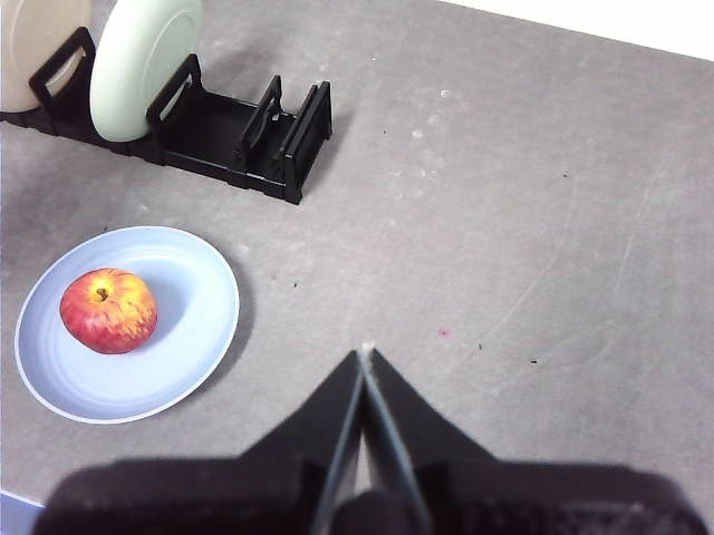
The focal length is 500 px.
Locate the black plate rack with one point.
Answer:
[239,135]

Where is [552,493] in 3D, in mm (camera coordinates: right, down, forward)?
(20, 24, 54)

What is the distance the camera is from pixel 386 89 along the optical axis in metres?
0.675

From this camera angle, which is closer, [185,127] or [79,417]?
[79,417]

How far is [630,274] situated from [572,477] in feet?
1.836

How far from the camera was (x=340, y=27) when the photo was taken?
0.735 metres

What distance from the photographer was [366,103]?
0.661 m

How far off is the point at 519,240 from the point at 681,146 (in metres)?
0.275

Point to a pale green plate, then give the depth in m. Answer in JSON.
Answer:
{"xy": [140, 57], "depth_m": 0.467}

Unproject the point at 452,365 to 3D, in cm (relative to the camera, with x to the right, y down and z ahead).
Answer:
(8.4, 9.7, 48.8)

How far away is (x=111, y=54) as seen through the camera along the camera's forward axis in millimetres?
443

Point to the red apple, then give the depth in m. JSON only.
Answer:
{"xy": [106, 311], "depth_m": 0.418}

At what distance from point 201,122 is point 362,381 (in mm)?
575

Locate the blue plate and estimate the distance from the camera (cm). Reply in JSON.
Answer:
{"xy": [190, 312], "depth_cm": 50.2}

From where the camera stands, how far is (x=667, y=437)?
465 mm

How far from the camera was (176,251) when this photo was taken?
531 mm

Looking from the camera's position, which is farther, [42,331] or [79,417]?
[42,331]

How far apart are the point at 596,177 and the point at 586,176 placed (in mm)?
12

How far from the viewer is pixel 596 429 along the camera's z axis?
46.5 centimetres

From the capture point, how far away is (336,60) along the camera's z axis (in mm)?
699

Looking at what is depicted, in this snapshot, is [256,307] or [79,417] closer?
[79,417]
